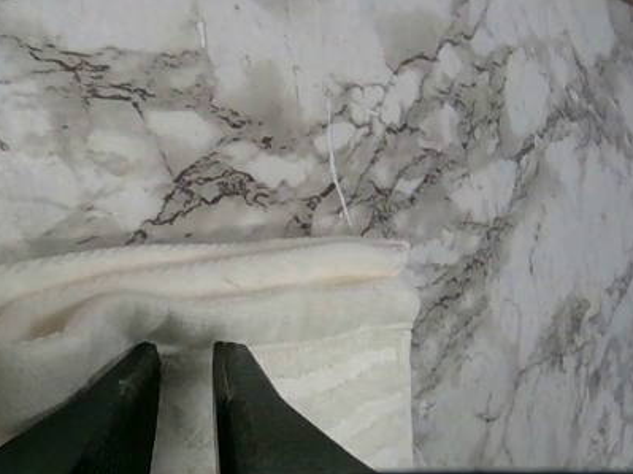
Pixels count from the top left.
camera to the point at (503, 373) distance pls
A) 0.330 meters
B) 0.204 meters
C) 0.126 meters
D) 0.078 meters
A
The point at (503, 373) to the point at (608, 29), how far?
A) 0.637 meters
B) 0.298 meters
B
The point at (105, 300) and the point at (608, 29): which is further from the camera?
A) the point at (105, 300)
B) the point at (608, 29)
B
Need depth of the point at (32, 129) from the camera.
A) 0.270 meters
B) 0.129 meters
B
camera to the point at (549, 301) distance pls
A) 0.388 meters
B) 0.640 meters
A
